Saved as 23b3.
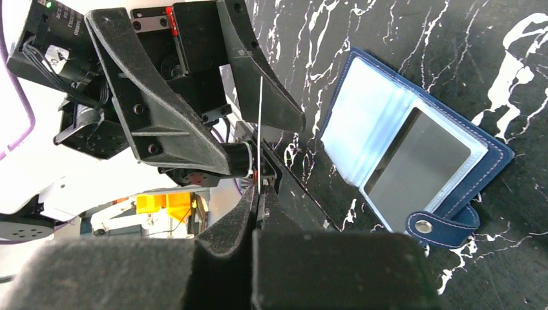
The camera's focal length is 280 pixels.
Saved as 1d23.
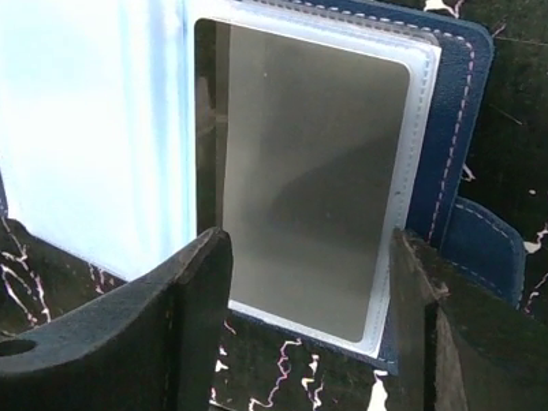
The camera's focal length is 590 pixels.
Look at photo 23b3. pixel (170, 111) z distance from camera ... 0.17 m.
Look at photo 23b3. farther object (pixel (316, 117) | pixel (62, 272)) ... Pixel (316, 117).
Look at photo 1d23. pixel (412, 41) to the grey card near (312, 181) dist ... 0.04 m.
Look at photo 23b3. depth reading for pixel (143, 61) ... 0.17 m.
